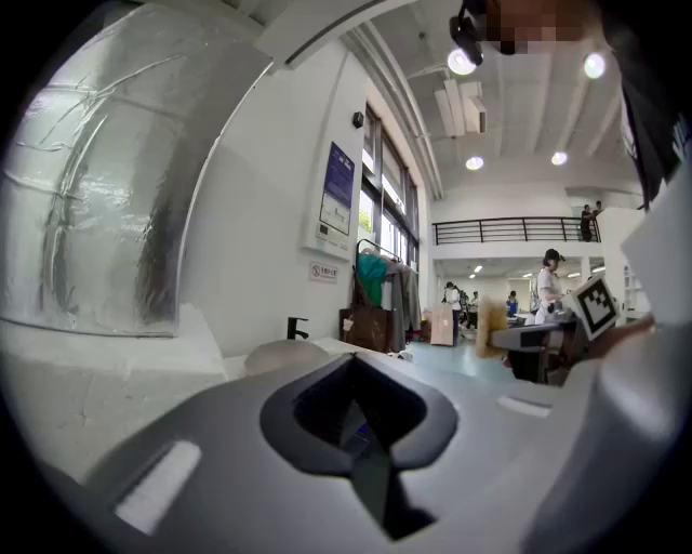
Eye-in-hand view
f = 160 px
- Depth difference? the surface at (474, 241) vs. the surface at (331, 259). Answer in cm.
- ~336 centimeters.
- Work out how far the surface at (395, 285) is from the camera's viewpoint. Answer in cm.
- ~125 centimeters.
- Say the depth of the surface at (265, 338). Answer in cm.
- ~69 centimeters.
